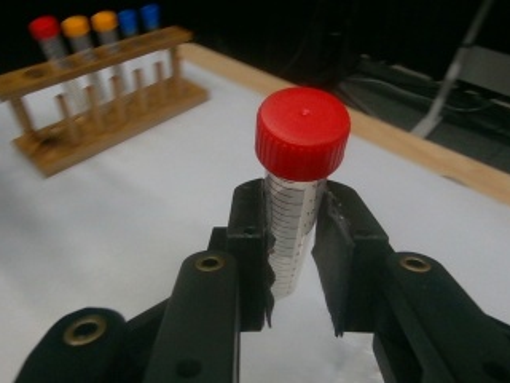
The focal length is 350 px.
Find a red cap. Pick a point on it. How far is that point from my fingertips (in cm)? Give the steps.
Where the fingertips would meet: at (285, 211), depth ≈ 11.2 cm
Red cap: at (303, 117), depth ≈ 6.6 cm
Ahead = object depth − fingertip depth = 6.6 − 11.2 = -4.6 cm
Right of the fingertips ≈ 0.0 cm
Down from the fingertips ≈ -2.1 cm
Total distance = √(ahead² + right² + down²) = √((-4.6)² + 0.0² + (-2.1)²) = 5.1 cm
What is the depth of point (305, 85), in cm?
168.6
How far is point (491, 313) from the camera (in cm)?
28.5
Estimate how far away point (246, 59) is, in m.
1.614
